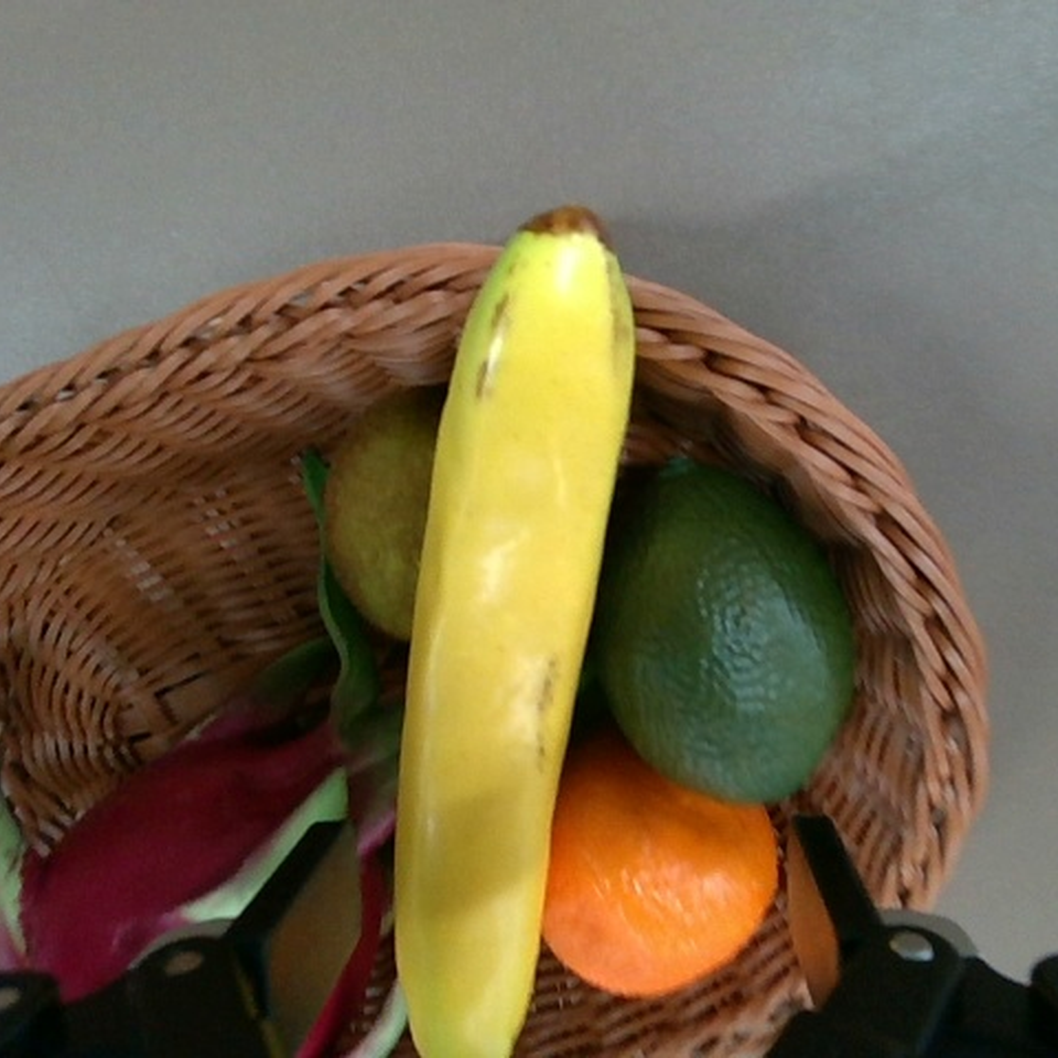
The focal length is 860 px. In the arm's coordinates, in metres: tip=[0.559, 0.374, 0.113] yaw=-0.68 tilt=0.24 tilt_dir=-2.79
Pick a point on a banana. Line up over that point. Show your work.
Banana: pixel (503, 640)
Where the gripper would land: (606, 716)
Error right in the image ≈ -0.017 m
Error up in the image ≈ 0.031 m
Image right, in the arm's axes = (cos(yaw), sin(yaw)) = (cos(-0.68), sin(-0.68)) = (0.778, -0.629)
Image up, in the arm's axes = (-sin(yaw), cos(yaw)) = (0.629, 0.778)
Move = error right * image right + error up * image up = -0.017 * (0.778, -0.629) + 0.031 * (0.629, 0.778) = (0.006, 0.035) m
New position = tip + move = (0.559, 0.374) + (0.006, 0.035) = (0.565, 0.409) m
Distance to move = sqrt(0.006^2 + 0.035^2) = 0.036 m
Lined up before moving (within 0.02 m)? 0.036 >= 0.02, so no
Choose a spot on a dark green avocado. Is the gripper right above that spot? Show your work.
Dark green avocado: pixel (724, 629)
Where the gripper would land: (606, 716)
Error right in the image ≈ 0.028 m
Error up in the image ≈ 0.027 m
Image right, in the arm's axes = (cos(yaw), sin(yaw)) = (cos(-0.68), sin(-0.68)) = (0.778, -0.629)
Image up, in the arm's axes = (-sin(yaw), cos(yaw)) = (0.629, 0.778)
Move = error right * image right + error up * image up = 0.028 * (0.778, -0.629) + 0.027 * (0.629, 0.778) = (0.039, 0.003) m
New position = tip + move = (0.559, 0.374) + (0.039, 0.003) = (0.598, 0.377) m
Distance to move = sqrt(0.039^2 + 0.003^2) = 0.039 m
Lined up (within 0.02 m)? 0.039 >= 0.02, so no
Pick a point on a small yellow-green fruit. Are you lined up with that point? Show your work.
Small yellow-green fruit: pixel (378, 508)
Where the gripper would land: (606, 716)
Error right in the image ≈ -0.055 m
Error up in the image ≈ 0.049 m
Image right, in the arm's axes = (cos(yaw), sin(yaw)) = (cos(-0.68), sin(-0.68)) = (0.778, -0.629)
Image up, in the arm's axes = (-sin(yaw), cos(yaw)) = (0.629, 0.778)
Move = error right * image right + error up * image up = -0.055 * (0.778, -0.629) + 0.049 * (0.629, 0.778) = (-0.012, 0.073) m
New position = tip + move = (0.559, 0.374) + (-0.012, 0.073) = (0.547, 0.447) m
Distance to move = sqrt((-0.012)^2 + 0.073^2) = 0.074 m
Lined up (within 0.02 m)? 0.074 >= 0.02, so no
